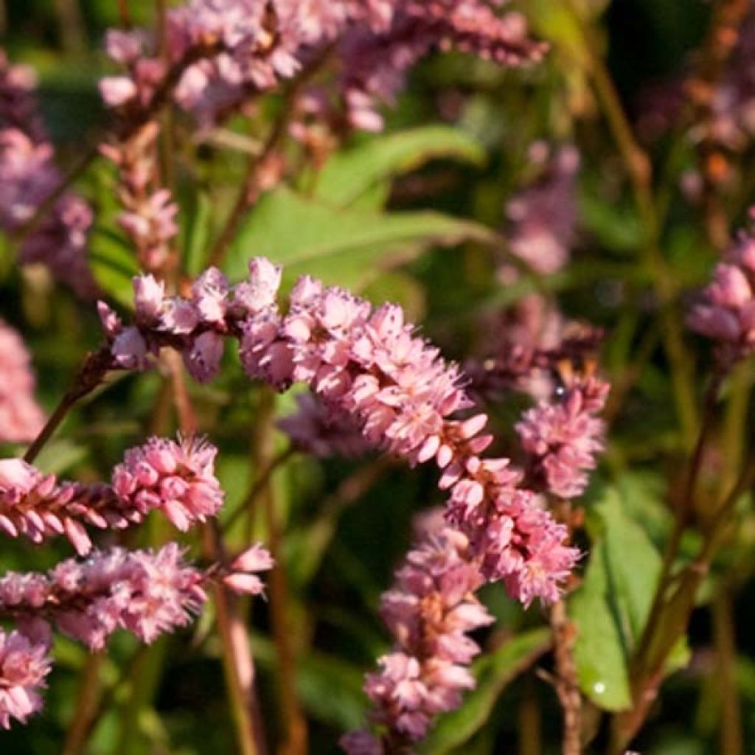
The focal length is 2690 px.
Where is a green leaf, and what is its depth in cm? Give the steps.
Location: (340, 239)
Opposite edges: (236, 239), (496, 237)
Size in the image = √((496 - 236)² + (239 - 237)²) = 260 px
Physical size ≈ 4.2 cm
Depth = focal length · physical size / size in the image = 2690 · 4.2 / 260 = 43.5 cm
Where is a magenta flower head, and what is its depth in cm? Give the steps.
Location: (565, 437)
Opposite edges: (546, 492), (585, 380)
Size in the image = √((585 - 546)² + (492 - 380)²) = 119 px
Physical size ≈ 1.5 cm
Depth = focal length · physical size / size in the image = 2690 · 1.5 / 119 = 33.9 cm
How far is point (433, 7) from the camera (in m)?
0.403
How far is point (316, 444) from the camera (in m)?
0.383
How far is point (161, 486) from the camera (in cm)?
29.8
